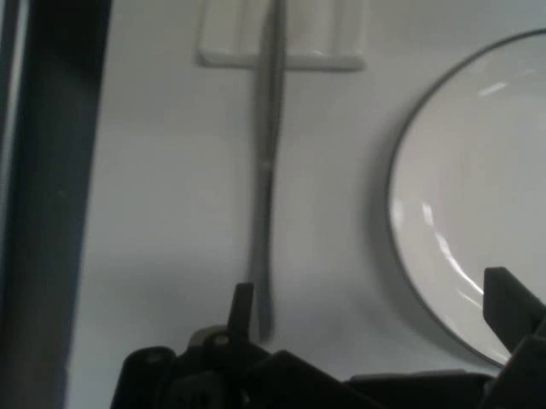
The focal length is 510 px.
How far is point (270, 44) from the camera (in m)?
0.316
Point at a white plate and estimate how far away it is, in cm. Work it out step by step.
Pixel: (467, 187)
Edges: (467, 60), (467, 344)
Size in the image = 344 - 60 = 284 px
True size: about 15.4 cm
Distance = focal length * true size / size in the image = 510 * 15.4 / 284 = 27.7 cm
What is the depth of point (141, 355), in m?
0.123
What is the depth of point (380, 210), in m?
0.318
